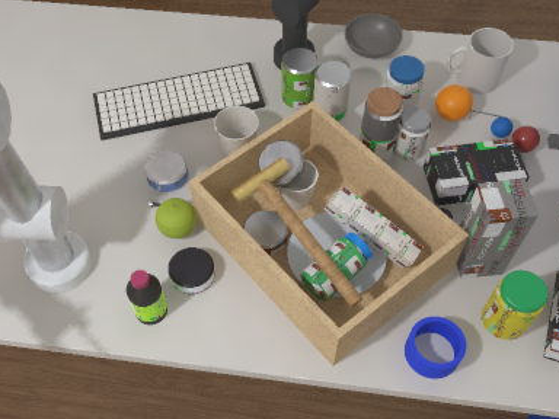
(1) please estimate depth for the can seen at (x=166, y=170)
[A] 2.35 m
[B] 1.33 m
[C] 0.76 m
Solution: [B] 1.33 m
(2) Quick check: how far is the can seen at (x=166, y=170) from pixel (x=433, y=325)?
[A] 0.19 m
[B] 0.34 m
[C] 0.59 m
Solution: [C] 0.59 m
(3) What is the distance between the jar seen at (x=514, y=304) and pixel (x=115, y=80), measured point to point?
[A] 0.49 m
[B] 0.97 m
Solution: [B] 0.97 m
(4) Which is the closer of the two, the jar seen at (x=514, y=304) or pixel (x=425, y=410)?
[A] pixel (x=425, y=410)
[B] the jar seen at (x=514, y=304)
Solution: [B] the jar seen at (x=514, y=304)
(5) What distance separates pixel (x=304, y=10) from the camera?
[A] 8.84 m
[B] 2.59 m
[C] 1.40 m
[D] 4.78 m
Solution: [C] 1.40 m
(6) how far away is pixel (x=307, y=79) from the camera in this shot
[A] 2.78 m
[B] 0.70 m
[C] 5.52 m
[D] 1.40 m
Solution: [D] 1.40 m
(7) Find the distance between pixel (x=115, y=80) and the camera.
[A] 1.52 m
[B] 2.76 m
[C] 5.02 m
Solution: [A] 1.52 m
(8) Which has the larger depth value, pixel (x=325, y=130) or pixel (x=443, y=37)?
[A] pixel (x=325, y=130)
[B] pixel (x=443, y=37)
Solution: [B] pixel (x=443, y=37)
